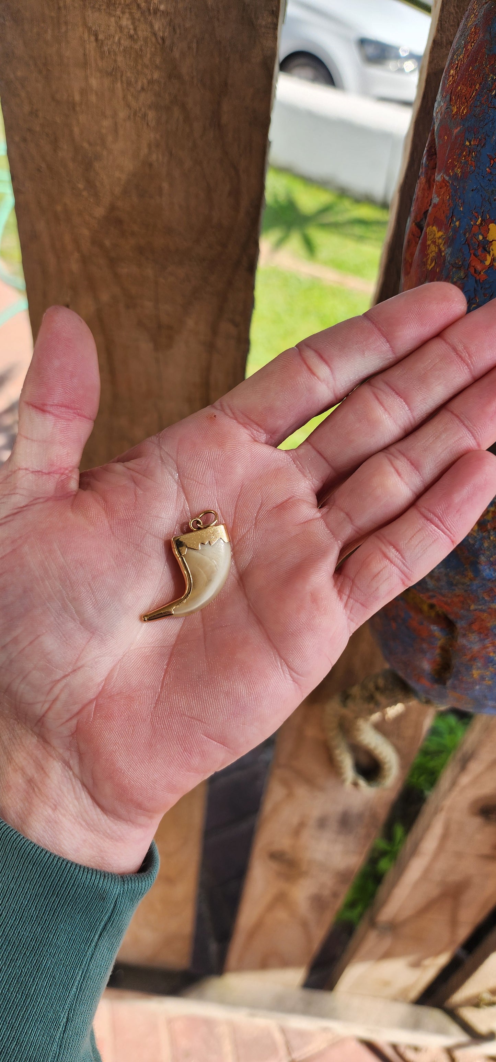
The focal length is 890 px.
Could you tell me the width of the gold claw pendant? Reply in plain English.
The width across the gold claw pendant works out to 1.8 cm.
